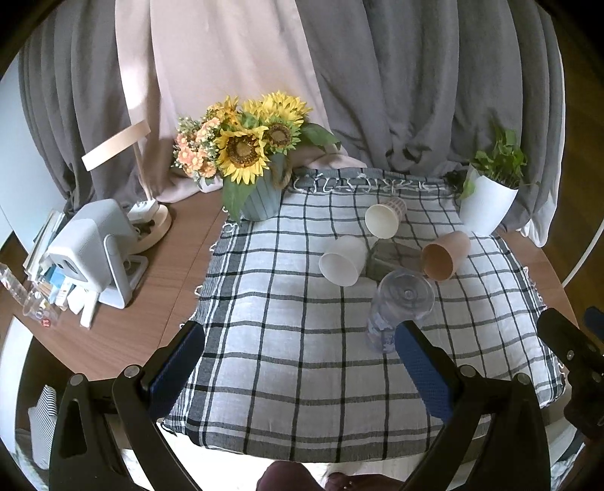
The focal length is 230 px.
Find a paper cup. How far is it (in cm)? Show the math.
Location: (342, 261)
Endpoints: (332, 282), (354, 236)
Span in pixels = √((354 − 332)² + (282 − 236)²) = 51 px
Real span ≈ 8.4 cm
Distance = focal length × real span / span in pixels = 230 × 8.4 / 51 = 37.9 cm
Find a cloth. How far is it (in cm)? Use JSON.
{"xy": [288, 379], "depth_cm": 28.0}
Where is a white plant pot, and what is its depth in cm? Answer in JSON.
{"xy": [483, 210], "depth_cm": 40.0}
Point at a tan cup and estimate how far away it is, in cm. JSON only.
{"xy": [443, 254], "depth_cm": 35.6}
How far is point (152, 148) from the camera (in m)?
0.530
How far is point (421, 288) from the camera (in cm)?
22.7
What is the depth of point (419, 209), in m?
0.518
